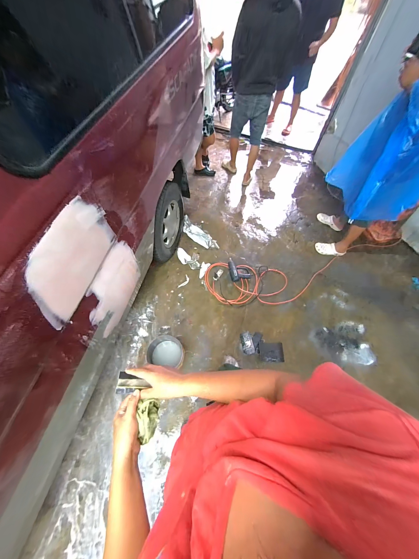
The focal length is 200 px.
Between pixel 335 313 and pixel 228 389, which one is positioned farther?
pixel 335 313

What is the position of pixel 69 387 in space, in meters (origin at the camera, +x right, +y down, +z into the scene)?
(-0.559, 0.430, 0.780)

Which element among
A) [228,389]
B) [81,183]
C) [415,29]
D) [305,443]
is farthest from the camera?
[415,29]

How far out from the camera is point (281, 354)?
143.5 cm

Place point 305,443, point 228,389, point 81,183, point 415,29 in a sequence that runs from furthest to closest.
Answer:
point 415,29, point 81,183, point 228,389, point 305,443

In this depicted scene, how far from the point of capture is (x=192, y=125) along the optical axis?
165.5cm

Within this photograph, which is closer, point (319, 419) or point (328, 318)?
point (319, 419)

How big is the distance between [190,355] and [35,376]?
0.962 meters

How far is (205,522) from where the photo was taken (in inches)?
8.07

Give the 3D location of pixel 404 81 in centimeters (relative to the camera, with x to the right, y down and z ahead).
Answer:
(107.6, -109.5, 108.2)

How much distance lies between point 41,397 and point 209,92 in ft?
7.634

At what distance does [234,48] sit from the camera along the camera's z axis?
1.620 meters

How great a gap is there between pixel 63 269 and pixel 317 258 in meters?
1.969

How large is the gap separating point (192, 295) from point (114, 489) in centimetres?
133.2

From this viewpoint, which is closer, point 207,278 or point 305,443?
point 305,443

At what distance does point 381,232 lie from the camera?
1.961 metres

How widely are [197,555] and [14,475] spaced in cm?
80.3

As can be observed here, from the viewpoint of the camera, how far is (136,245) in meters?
1.028

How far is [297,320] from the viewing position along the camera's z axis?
1.562m

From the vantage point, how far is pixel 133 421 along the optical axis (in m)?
0.465

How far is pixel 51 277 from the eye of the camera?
58.2 cm

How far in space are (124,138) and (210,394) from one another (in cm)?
92.6

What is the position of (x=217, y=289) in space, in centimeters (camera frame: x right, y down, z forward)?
(7.2, 8.8, 169.0)
